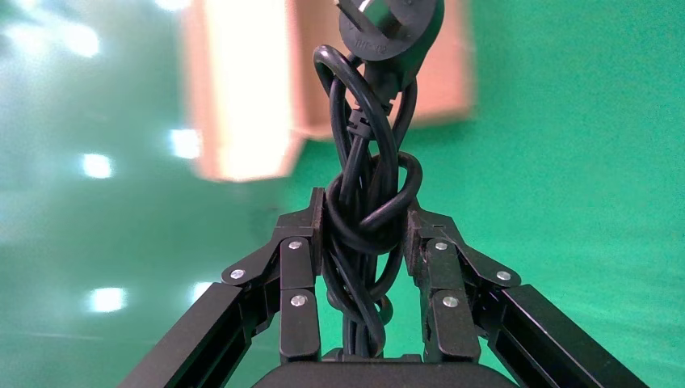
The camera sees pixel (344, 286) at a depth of 15.1 cm.
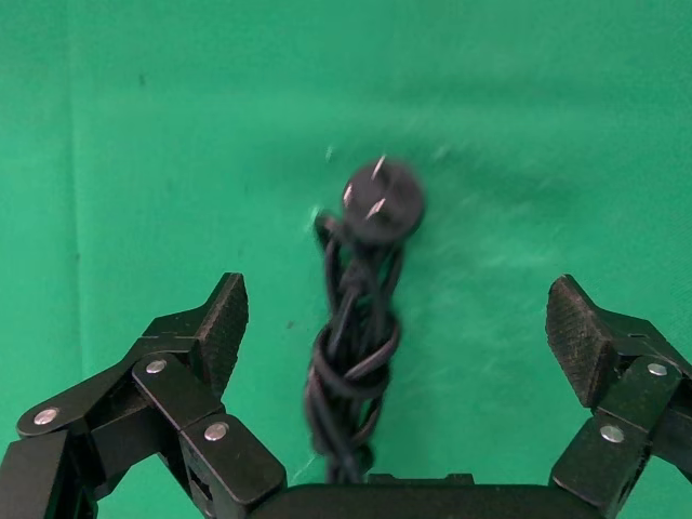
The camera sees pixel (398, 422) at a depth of 23.2 cm.
